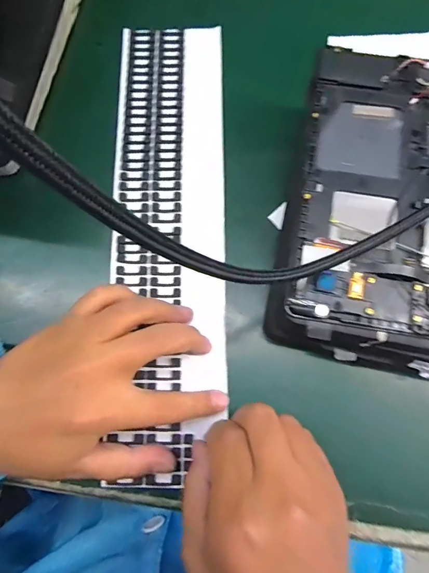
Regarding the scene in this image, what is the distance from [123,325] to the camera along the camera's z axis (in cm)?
18.9

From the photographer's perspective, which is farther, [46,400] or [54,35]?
[54,35]

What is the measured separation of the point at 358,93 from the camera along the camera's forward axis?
19.7 centimetres

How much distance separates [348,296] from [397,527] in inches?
5.10

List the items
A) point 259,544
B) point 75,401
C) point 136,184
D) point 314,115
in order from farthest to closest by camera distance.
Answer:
point 136,184, point 314,115, point 75,401, point 259,544

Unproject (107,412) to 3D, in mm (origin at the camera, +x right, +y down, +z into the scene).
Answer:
(-52, 61, 180)

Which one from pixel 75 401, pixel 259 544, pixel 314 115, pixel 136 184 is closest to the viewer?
pixel 259 544

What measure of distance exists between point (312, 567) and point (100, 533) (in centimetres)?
22.9

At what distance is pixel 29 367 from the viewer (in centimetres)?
18.4

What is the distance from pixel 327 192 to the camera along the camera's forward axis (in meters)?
0.185

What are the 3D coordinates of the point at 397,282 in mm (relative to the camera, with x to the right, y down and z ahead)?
(85, -2, 172)

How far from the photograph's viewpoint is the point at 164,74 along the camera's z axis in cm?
26.5

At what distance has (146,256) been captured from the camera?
0.763 ft

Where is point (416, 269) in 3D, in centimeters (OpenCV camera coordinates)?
(9.4, -0.8, 17.3)

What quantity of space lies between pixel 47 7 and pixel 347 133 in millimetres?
206

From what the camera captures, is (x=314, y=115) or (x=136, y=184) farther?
(x=136, y=184)

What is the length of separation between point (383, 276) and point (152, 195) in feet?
0.481

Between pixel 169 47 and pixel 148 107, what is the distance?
0.053 meters

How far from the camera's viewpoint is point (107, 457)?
18.8cm

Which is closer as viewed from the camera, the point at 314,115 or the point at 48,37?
the point at 314,115

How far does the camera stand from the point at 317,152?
0.190 meters

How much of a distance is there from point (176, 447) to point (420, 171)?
194mm

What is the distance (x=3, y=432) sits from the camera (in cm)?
17.3
